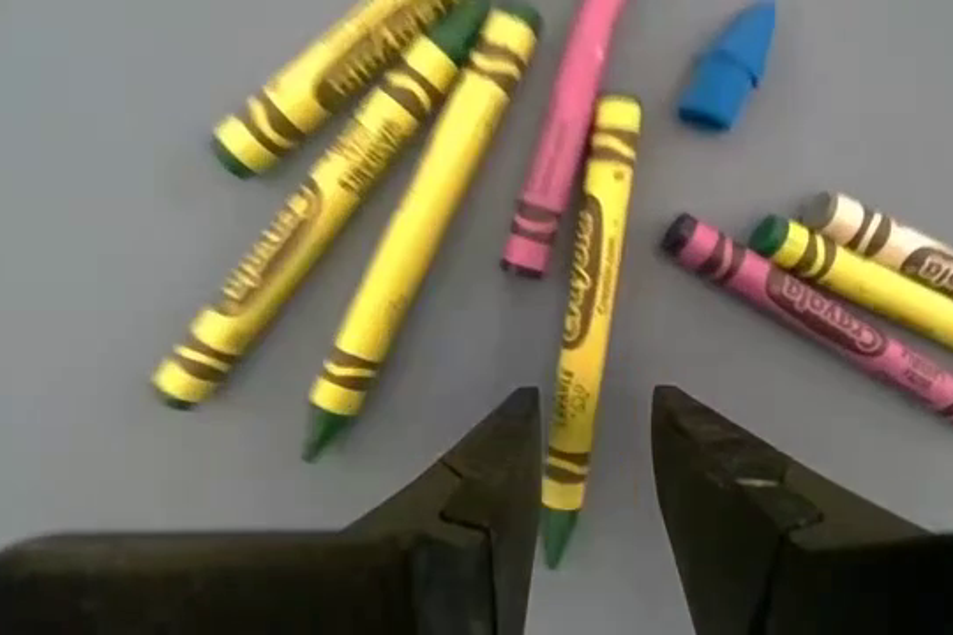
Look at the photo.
Input: Suppose a straight sweep across the picture passes the yellow crayon seen at (x=825, y=263) and then the pink-purple crayon seen at (x=542, y=203). Does it end on the right or left side?
Output: left
Input: With image x growing to the right, if the target is the pink-purple crayon seen at (x=542, y=203) and the gripper is at the yellow crayon seen at (x=825, y=263), is the error (target x minus gripper x) negative or positive?
Output: negative
